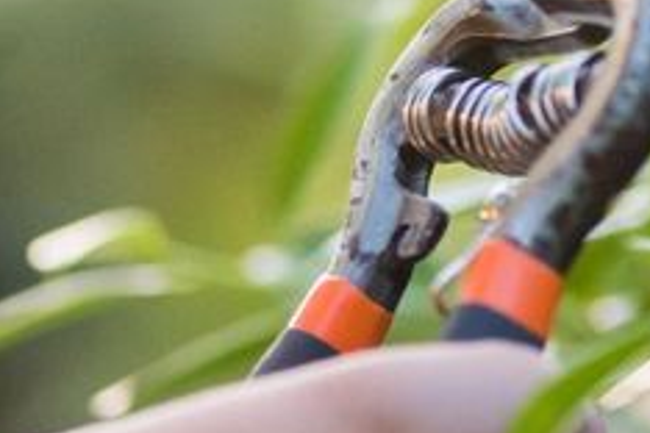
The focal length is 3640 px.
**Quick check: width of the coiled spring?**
1.1cm

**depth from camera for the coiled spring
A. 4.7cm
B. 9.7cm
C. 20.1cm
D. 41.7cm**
D

